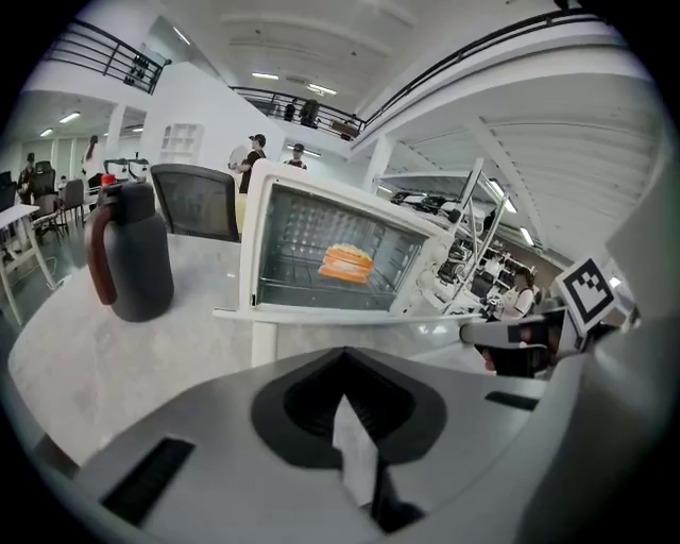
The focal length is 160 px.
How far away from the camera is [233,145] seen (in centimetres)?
243.2

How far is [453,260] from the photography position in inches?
47.56

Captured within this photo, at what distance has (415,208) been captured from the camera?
1583mm

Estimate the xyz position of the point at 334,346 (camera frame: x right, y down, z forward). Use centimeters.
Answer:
(-1.3, 15.0, 28.8)

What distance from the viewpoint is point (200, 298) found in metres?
0.264

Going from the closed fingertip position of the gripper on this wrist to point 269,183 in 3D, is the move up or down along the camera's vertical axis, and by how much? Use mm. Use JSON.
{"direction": "up", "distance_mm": 165}

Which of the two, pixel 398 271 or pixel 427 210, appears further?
pixel 427 210

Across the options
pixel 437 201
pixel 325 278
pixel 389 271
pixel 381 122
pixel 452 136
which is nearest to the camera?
pixel 325 278

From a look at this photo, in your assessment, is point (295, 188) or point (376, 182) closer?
point (295, 188)

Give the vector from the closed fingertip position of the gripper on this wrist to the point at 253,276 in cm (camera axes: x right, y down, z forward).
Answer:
(-15.0, -4.1, 13.0)

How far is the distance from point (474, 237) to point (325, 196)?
63.34 inches

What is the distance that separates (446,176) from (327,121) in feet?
16.829

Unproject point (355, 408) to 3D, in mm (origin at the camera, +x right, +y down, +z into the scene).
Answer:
(10, 93, 86)

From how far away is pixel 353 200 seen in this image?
22.8 cm

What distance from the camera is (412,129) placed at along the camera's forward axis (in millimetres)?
1887

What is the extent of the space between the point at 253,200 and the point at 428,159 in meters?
4.488

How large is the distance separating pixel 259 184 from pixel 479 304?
8.735ft

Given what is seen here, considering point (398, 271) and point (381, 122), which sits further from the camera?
point (381, 122)

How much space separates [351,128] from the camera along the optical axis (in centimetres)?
427.6

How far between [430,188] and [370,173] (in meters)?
1.309

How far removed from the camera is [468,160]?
7.419ft

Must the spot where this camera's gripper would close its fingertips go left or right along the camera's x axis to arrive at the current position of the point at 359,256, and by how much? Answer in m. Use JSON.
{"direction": "right", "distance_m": 0.032}

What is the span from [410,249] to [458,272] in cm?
132.8

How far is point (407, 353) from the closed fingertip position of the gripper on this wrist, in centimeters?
29.3

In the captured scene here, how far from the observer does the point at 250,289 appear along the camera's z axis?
245mm

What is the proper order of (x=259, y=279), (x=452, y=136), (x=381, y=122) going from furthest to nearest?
(x=381, y=122)
(x=452, y=136)
(x=259, y=279)

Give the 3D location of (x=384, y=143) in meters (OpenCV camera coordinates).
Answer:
(0.807, -2.355, 2.488)
